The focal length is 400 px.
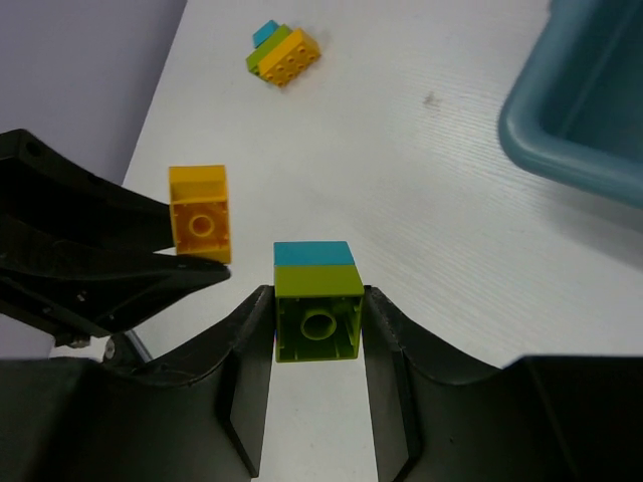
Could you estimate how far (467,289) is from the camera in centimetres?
30.4

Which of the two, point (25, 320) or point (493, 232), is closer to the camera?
point (25, 320)

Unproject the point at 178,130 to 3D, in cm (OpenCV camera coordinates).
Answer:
(-20.7, -16.2, 58.6)

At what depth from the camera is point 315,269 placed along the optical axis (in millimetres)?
148

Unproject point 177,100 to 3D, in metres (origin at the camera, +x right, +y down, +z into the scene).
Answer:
(-0.213, -0.210, 0.597)

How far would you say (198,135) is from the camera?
1.812ft

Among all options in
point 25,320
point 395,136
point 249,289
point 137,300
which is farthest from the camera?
point 249,289

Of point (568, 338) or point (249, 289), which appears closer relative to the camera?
point (568, 338)

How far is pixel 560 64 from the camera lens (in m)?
0.203

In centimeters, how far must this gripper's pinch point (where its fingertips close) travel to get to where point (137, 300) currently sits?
13.6

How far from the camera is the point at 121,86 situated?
0.637 metres

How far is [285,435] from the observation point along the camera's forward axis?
39.5 centimetres

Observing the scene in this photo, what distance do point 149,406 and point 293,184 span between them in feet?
1.283

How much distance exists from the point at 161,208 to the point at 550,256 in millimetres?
260

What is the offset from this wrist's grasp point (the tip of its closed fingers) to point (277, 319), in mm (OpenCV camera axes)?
(-14, 7, -11)

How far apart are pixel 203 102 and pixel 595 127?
18.60 inches

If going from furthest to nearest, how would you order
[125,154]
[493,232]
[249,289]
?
[125,154], [249,289], [493,232]

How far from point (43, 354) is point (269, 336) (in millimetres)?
835

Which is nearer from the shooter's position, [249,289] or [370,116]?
[370,116]

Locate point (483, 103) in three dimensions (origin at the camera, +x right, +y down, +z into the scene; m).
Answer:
(0.132, -0.108, 0.313)

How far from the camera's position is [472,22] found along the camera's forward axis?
327 millimetres

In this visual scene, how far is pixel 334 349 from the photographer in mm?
148

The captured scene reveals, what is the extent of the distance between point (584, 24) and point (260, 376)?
228mm

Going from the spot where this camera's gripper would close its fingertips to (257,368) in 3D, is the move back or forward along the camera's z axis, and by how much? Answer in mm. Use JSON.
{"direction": "back", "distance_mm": 44}

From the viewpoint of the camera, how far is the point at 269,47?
1.420 ft

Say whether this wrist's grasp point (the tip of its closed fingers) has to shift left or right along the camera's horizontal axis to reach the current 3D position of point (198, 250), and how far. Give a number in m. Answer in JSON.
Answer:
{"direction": "left", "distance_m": 0.070}

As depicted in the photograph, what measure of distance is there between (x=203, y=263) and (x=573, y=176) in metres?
0.202
